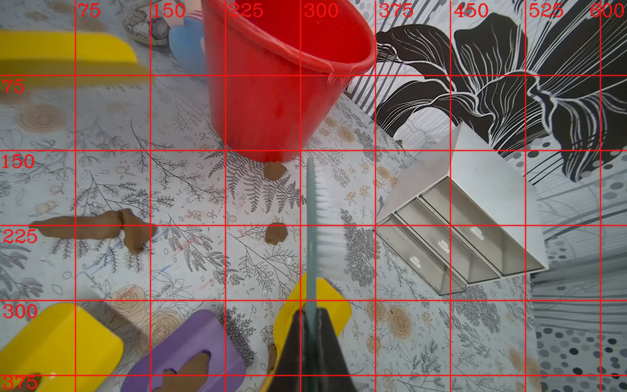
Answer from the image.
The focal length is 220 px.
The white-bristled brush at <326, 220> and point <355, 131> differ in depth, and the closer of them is the white-bristled brush at <326, 220>.
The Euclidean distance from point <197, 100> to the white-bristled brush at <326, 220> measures 33.1 cm.
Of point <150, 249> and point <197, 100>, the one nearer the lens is point <150, 249>.
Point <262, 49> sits 19.2 cm from the camera.
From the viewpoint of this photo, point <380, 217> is 36.7 cm away.
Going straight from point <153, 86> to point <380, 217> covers 39.8 cm.
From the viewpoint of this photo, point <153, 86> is 32.7 cm away.
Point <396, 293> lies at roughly 33.3 cm from the camera.
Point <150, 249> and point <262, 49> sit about 21.9 cm from each other.
